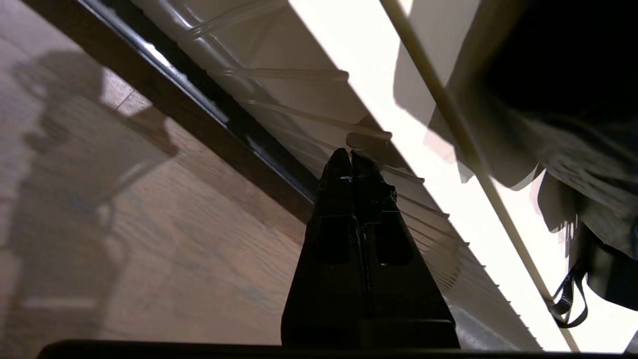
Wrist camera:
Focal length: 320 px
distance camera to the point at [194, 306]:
21.4 inches
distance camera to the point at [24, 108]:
14.5 inches
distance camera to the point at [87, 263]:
17.5 inches
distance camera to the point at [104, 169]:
16.7 inches
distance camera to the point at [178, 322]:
21.2 inches
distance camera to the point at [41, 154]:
15.2 inches
